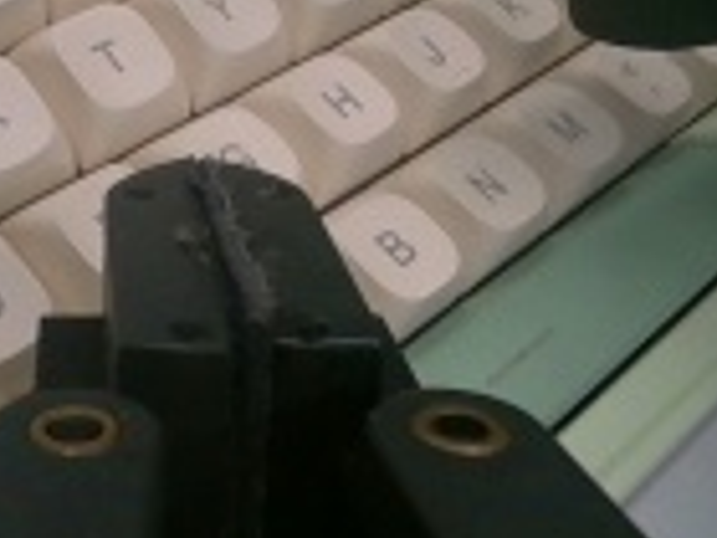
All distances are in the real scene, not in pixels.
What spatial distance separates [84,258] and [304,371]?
4.7 centimetres

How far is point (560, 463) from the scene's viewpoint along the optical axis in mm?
73

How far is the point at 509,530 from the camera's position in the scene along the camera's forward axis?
2.59 inches

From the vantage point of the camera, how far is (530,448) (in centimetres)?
7.4

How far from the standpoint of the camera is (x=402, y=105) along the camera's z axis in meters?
0.152

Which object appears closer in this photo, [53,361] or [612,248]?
[53,361]

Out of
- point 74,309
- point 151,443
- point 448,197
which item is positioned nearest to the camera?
point 151,443

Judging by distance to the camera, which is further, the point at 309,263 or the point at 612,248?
the point at 612,248

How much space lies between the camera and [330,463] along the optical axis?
79mm

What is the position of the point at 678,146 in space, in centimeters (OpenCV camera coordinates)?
(4.4, -1.8, 17.6)

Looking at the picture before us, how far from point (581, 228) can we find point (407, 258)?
0.031 metres

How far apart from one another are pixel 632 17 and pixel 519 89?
0.108 ft

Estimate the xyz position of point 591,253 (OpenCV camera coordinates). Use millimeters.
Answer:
(28, -2, 153)

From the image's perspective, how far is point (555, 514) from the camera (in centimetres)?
6.8

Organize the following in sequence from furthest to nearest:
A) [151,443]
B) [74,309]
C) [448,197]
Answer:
[448,197], [74,309], [151,443]

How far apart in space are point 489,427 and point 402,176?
0.074m

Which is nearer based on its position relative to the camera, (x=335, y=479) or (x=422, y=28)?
(x=335, y=479)

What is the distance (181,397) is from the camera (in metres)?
0.076

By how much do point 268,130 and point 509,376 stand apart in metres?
0.040

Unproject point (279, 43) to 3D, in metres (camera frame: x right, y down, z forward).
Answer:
(-0.011, -0.030, 0.147)

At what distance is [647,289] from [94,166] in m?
0.073

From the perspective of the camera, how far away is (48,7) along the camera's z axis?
13.4 cm

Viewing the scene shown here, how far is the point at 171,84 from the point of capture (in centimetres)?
13.3
